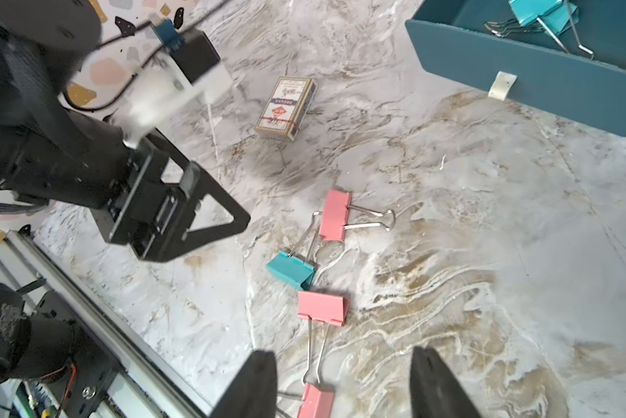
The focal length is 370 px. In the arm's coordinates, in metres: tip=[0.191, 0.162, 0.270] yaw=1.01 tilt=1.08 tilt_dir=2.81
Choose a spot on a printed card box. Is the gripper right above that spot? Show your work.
Printed card box: pixel (285, 107)
Where the gripper would land: (474, 398)
Error right in the picture ≈ -0.189 m
Error up in the picture ≈ 0.314 m
Picture right, in the arm's axes = (cos(yaw), sin(yaw)) = (cos(1.01), sin(1.01)) = (0.532, 0.847)
Picture up, in the arm's axes = (-sin(yaw), cos(yaw)) = (-0.847, 0.532)
Move = error right × picture right + error up × picture up = -0.189 × (0.532, 0.847) + 0.314 × (-0.847, 0.532) = (-0.367, 0.007) m
Target = tip + move = (0.191, 0.162) + (-0.367, 0.007) = (-0.176, 0.169) m
Distance to move = √((-0.367)² + 0.007²) = 0.367 m
Lined up (within 0.02 m)? 0.367 ≥ 0.02, so no
